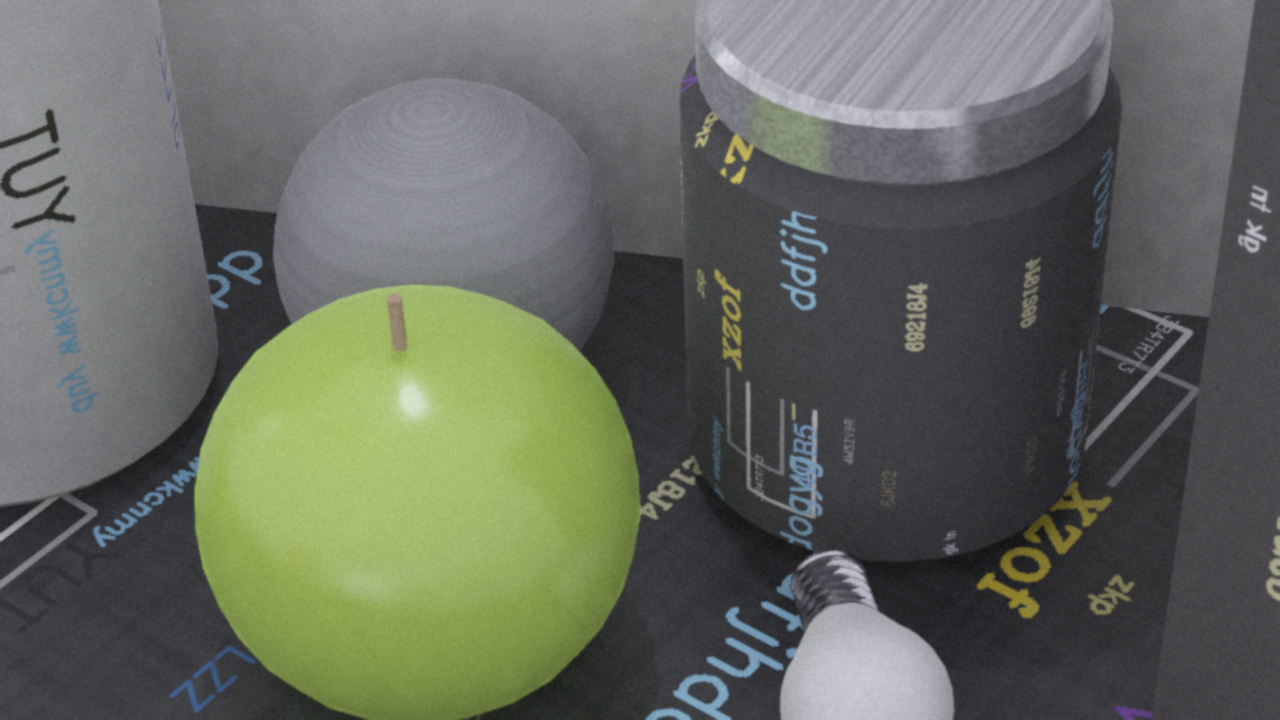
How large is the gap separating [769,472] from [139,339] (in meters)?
0.123

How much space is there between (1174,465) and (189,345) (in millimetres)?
194

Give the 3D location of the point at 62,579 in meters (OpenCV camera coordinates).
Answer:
(-0.109, 0.042, 0.486)

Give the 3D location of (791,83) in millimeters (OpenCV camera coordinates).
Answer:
(25, -45, 423)

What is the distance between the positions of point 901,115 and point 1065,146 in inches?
1.37

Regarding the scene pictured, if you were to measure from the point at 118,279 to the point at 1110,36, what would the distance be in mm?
186

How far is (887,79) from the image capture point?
0.423m

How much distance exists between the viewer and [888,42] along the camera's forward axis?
431 millimetres

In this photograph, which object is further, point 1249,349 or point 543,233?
point 543,233

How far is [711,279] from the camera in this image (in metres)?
0.457

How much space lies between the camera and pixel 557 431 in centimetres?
42.2

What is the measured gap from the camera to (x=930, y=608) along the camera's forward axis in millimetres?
473

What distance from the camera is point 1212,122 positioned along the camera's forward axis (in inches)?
19.84

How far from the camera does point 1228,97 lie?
0.499m

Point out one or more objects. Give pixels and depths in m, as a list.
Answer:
- bulb (857,652): 0.426 m

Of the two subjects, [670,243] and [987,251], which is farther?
[670,243]

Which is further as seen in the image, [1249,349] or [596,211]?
[596,211]

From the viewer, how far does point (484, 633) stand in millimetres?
417
